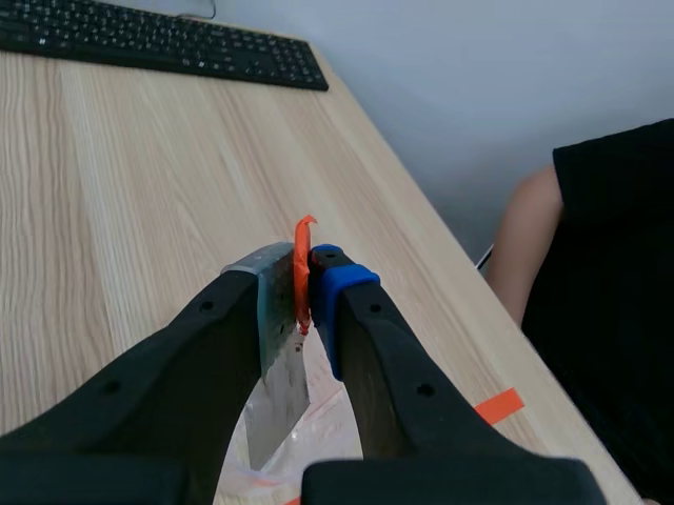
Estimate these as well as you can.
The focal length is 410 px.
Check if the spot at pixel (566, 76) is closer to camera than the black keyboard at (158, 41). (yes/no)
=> no
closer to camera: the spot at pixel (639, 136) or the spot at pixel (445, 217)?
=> the spot at pixel (639, 136)
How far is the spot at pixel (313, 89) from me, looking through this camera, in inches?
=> 24.3 inches
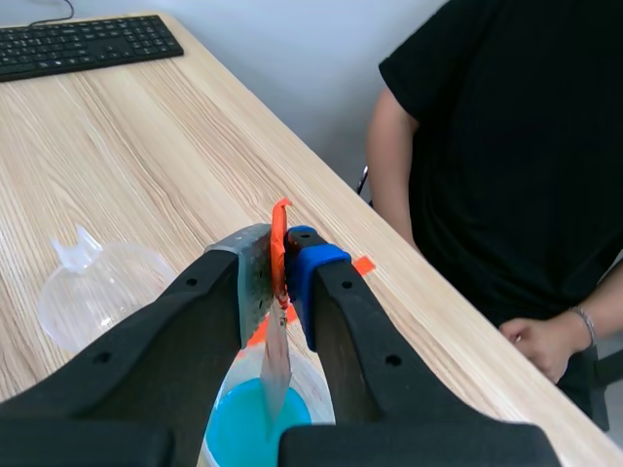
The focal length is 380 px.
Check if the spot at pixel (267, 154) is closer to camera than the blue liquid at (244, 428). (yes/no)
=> no
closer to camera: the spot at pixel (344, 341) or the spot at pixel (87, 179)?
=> the spot at pixel (344, 341)
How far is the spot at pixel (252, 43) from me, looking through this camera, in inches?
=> 30.1 inches
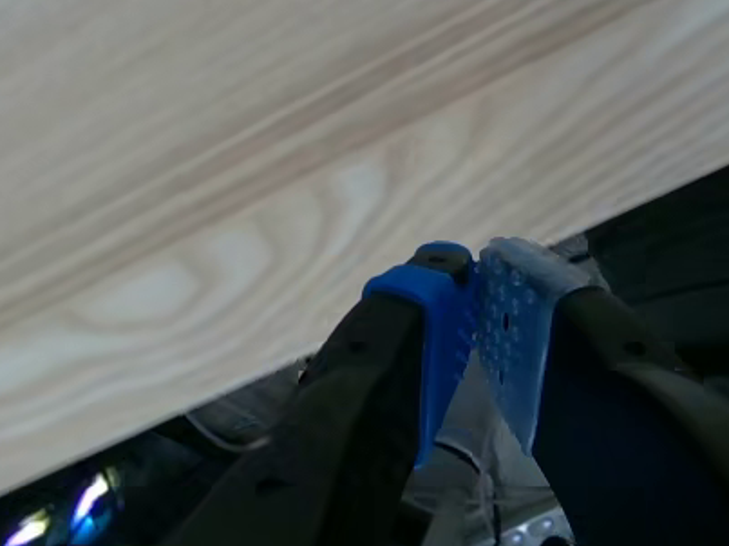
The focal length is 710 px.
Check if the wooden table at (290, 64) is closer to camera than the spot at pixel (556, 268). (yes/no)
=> no
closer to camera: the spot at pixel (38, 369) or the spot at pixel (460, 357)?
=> the spot at pixel (460, 357)
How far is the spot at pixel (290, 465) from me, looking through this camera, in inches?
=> 2.8 inches
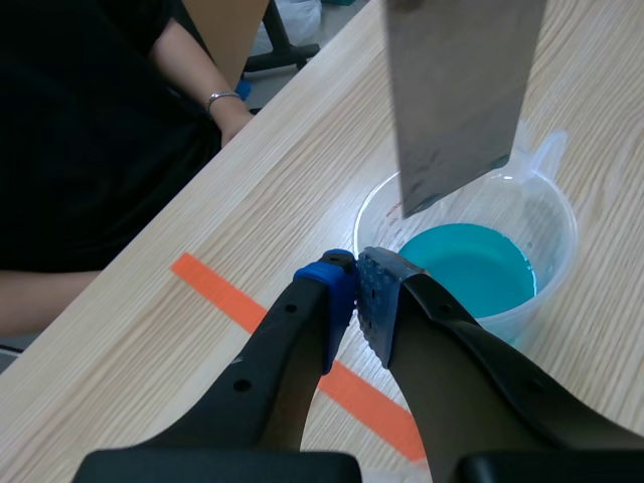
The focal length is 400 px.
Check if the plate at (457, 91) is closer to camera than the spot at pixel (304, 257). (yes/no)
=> yes
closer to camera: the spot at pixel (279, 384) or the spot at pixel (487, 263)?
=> the spot at pixel (279, 384)
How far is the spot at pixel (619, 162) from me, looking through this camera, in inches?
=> 10.5 inches
